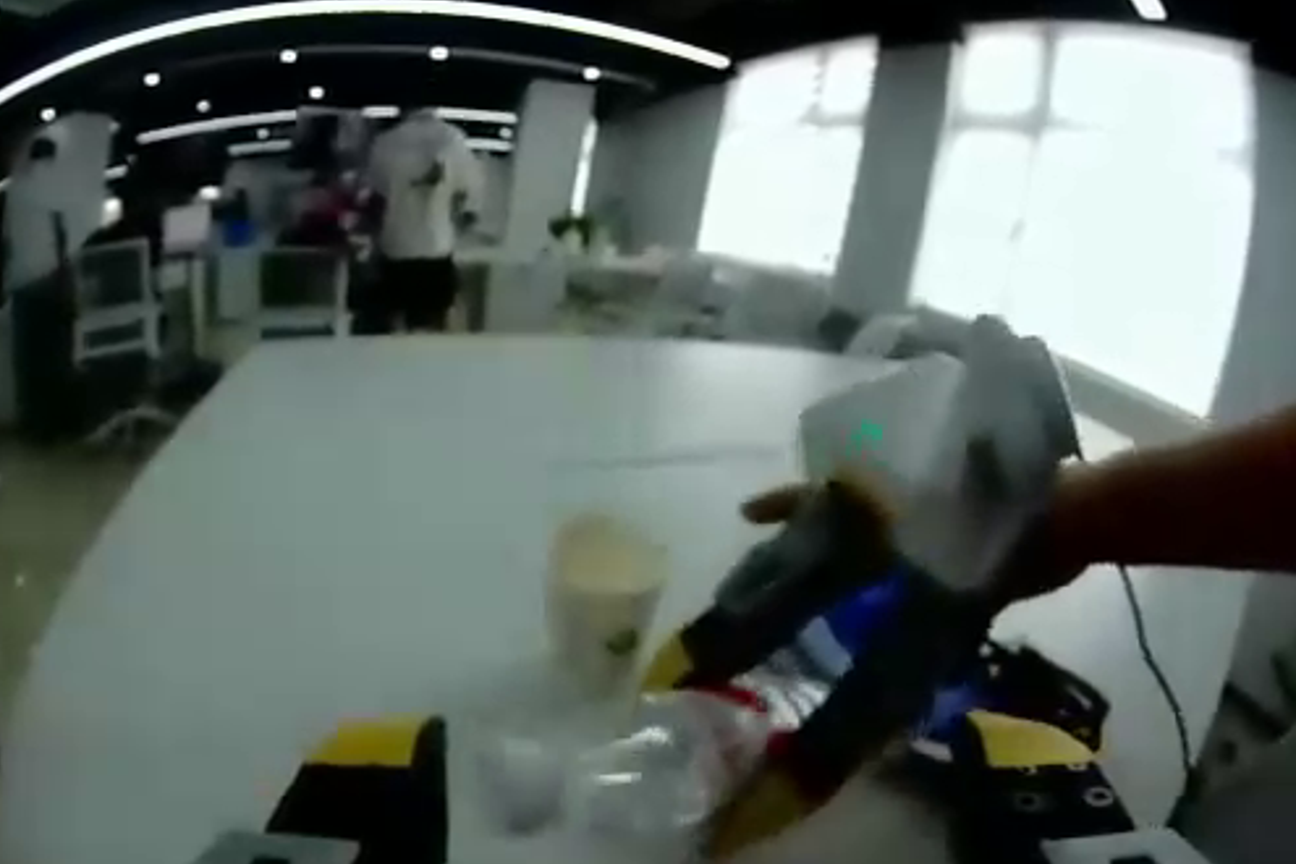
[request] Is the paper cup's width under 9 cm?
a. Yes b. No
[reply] a
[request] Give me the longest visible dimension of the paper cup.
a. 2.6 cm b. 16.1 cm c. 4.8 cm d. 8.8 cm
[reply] d
